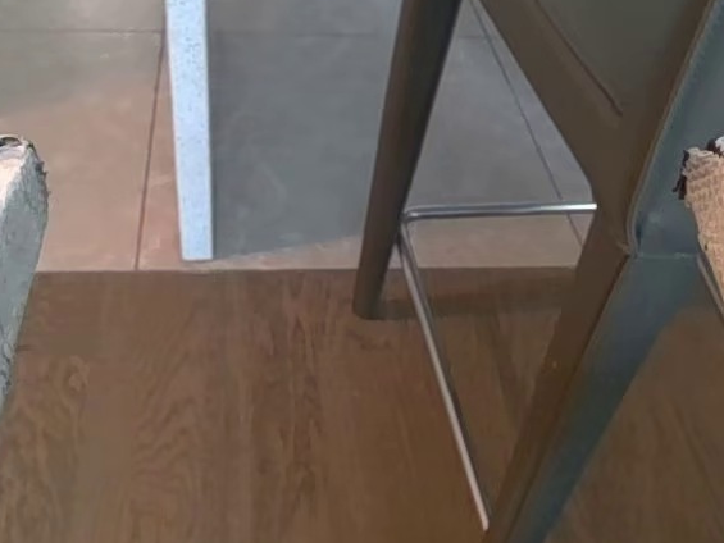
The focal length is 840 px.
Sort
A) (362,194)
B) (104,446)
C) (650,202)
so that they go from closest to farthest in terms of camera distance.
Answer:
1. (650,202)
2. (104,446)
3. (362,194)

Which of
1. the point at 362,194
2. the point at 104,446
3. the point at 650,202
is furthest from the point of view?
the point at 362,194

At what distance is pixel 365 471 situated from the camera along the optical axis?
884mm

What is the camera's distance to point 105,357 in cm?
93.8

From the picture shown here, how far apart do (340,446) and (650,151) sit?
61.1cm

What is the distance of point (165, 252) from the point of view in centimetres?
106.4

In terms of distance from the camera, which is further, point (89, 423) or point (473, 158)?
point (473, 158)

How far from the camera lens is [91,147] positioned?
3.920 feet

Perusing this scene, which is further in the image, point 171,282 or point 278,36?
point 278,36

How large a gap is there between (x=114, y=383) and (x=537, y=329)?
20.06 inches

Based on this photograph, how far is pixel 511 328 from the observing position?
1.04m

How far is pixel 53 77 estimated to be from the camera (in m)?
1.30

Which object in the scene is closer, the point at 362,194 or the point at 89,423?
the point at 89,423

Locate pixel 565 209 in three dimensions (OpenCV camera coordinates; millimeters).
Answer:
(278, -87, 1165)

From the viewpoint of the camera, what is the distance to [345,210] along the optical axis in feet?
3.80

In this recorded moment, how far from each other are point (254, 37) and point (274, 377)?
2.412 ft

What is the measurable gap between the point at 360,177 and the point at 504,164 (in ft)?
0.74

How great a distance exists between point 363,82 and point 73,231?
1.839ft

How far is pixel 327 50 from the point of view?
1.44 m

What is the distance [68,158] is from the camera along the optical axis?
3.847 feet

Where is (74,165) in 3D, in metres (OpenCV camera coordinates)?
(-0.413, -0.152, 1.160)

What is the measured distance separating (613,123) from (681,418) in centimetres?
67.3

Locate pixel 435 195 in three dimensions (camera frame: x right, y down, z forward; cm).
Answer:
(10.3, -11.0, 120.1)
